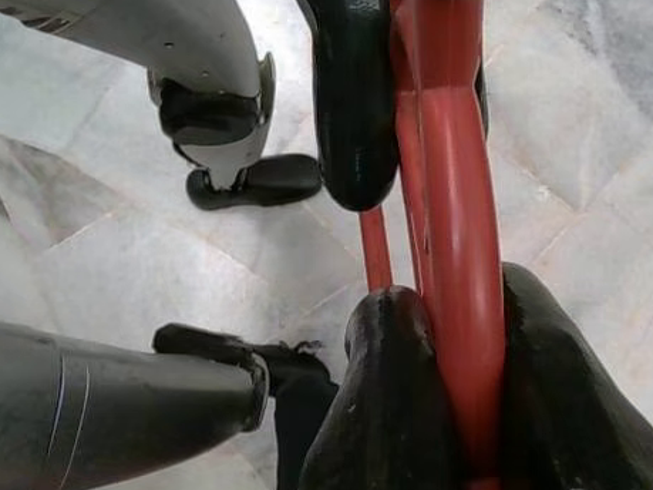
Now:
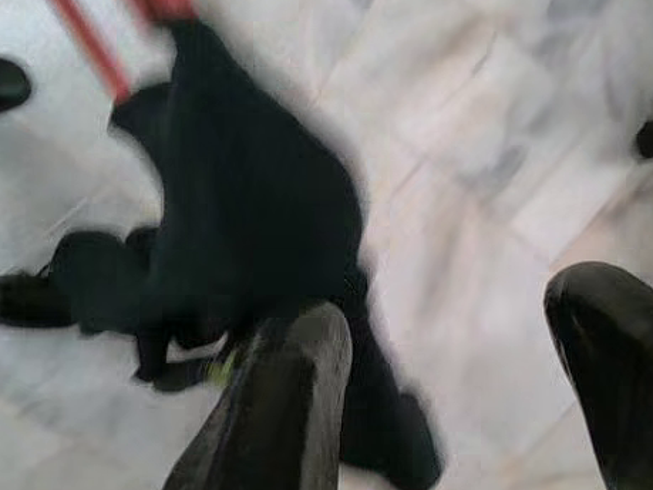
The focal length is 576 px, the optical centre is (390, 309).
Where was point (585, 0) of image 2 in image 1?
out of view
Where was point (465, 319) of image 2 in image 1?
out of view
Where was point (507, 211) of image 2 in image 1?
out of view
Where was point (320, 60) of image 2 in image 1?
[595, 171]
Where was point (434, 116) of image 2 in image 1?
out of view
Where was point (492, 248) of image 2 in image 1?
out of view
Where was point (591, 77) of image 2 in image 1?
out of view
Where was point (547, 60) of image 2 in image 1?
out of view
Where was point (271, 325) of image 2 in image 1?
on the gripper
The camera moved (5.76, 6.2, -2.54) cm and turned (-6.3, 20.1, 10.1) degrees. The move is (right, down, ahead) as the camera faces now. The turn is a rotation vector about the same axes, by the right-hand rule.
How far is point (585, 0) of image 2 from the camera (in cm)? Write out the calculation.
Match in image 1: out of view, so can't triangulate
Depth by eye ≈ 100.9 cm
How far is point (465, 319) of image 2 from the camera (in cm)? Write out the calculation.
Match in image 1: out of view, so can't triangulate
Depth by eye ≈ 93.6 cm
